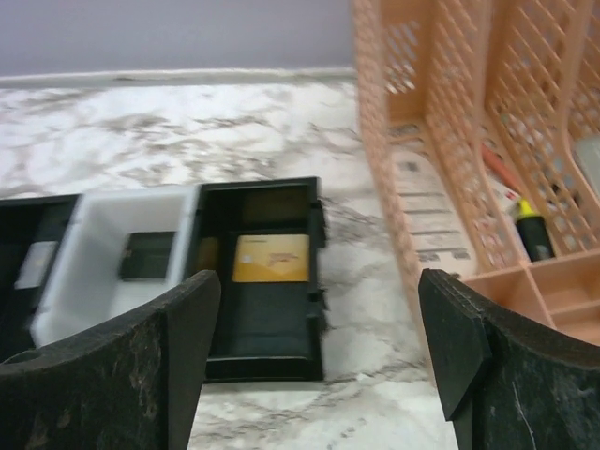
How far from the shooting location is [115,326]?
96 millimetres

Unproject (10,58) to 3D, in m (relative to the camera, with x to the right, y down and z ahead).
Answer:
(-0.450, -0.260, 0.676)

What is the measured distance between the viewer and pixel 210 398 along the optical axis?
378 millimetres

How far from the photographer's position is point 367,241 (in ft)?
1.42

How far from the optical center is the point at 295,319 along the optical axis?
399mm

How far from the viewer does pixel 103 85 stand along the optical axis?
65.4cm

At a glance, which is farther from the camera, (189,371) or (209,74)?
(209,74)

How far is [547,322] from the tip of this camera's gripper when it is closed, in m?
0.22

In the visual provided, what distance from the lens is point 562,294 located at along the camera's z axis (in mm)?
340

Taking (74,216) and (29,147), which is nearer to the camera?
(74,216)

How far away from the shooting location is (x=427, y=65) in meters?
0.43

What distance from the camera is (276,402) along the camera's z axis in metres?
0.36

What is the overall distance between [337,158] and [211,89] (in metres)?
0.24

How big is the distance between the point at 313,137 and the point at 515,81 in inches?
9.71

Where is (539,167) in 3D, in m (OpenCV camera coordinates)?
(0.251, -0.061, 0.403)

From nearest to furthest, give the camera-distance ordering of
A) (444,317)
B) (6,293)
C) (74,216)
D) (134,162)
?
(444,317)
(74,216)
(6,293)
(134,162)

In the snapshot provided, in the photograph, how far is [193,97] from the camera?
0.60 metres

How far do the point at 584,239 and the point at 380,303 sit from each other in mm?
196

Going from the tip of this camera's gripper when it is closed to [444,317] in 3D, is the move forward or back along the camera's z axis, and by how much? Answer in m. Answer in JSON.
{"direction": "back", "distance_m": 0.033}

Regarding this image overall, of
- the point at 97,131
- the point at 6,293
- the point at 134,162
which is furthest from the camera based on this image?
the point at 97,131

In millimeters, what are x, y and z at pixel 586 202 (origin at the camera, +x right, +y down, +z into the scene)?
(255, -20, 337)

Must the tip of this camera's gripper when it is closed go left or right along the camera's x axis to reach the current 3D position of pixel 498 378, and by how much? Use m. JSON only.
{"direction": "right", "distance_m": 0.033}

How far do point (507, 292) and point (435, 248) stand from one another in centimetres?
9.7

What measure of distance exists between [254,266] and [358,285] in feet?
0.36

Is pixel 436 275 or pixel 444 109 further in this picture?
pixel 444 109

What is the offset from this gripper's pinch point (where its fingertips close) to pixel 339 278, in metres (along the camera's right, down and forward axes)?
(0.034, 0.036, 0.267)

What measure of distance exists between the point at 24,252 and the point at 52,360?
1.628 feet
